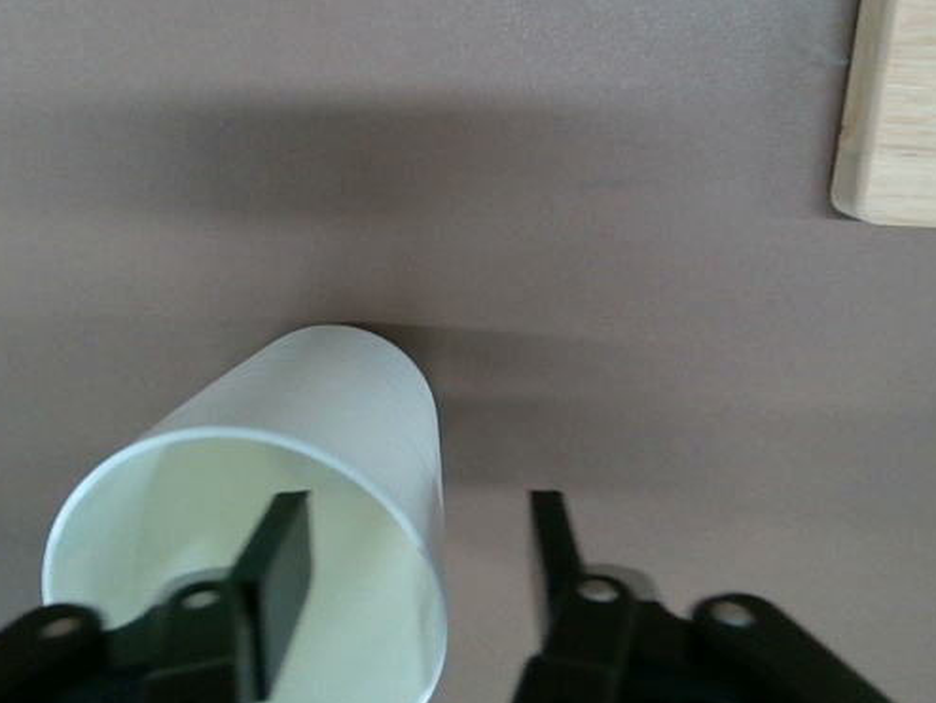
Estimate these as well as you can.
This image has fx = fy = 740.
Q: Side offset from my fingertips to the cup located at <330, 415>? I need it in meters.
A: left 0.016
